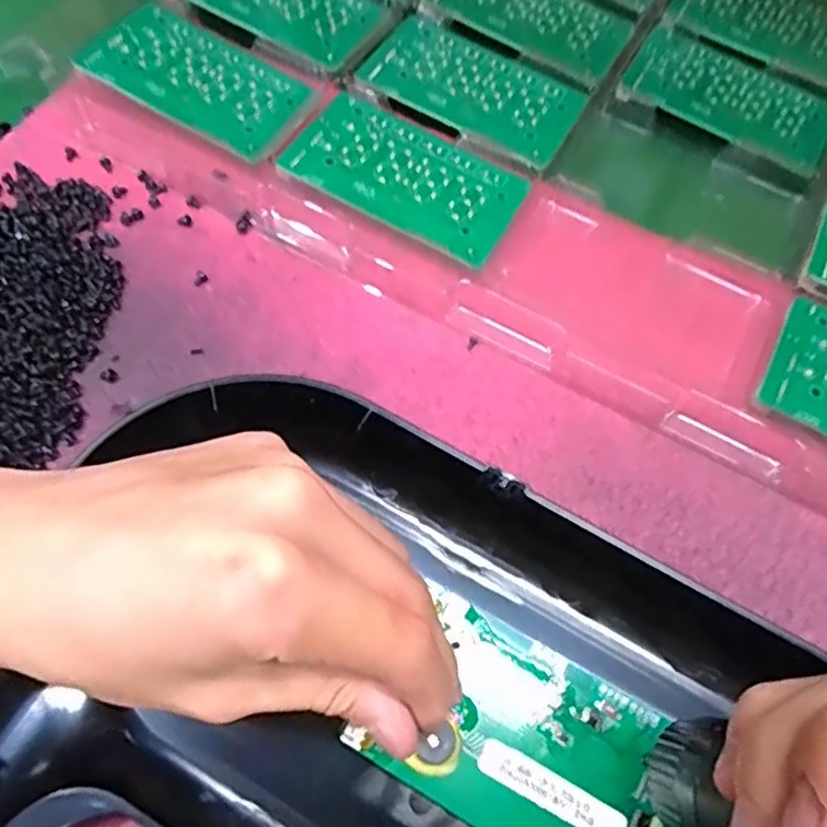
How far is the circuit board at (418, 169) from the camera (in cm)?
31.7
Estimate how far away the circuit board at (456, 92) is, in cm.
34.3
